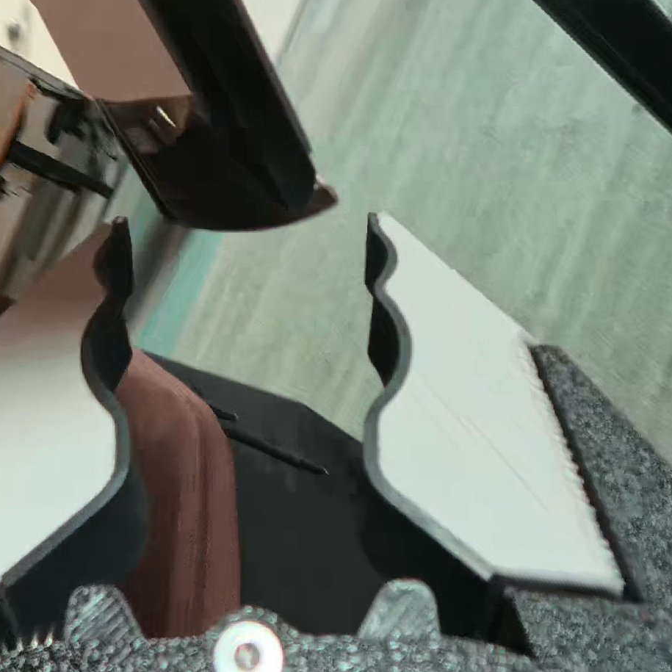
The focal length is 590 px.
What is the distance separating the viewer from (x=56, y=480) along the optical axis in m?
0.069

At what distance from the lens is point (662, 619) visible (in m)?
0.067

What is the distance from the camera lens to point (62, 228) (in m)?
4.468

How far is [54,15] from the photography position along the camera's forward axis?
0.339ft

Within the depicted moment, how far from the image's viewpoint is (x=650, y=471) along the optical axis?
83 mm
